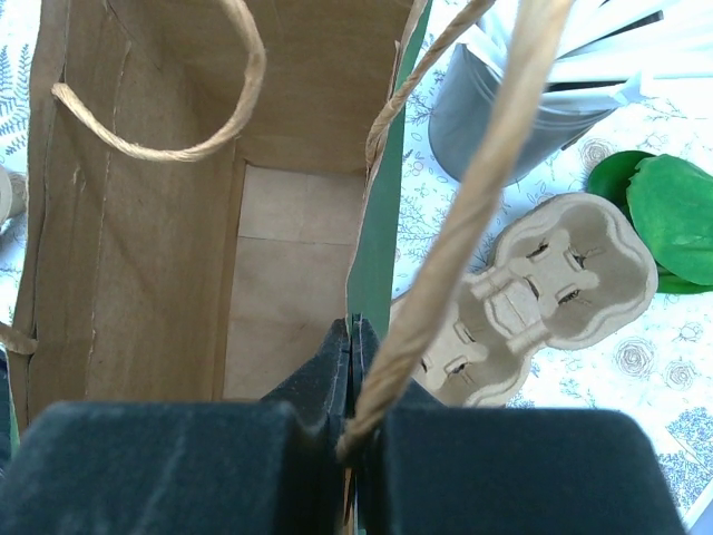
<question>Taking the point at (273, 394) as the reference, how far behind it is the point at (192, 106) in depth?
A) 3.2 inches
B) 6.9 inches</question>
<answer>B</answer>
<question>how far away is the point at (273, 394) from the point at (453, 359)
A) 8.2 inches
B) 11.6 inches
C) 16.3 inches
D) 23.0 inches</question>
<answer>B</answer>
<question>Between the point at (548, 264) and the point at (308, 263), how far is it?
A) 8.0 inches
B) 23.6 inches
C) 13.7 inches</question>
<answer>A</answer>
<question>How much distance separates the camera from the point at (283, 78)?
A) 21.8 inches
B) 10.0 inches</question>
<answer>B</answer>
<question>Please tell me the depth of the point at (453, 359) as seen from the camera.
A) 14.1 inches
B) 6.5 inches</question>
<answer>A</answer>
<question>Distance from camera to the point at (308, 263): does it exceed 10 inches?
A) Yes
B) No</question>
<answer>A</answer>
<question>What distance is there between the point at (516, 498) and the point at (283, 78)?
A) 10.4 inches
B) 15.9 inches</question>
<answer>A</answer>
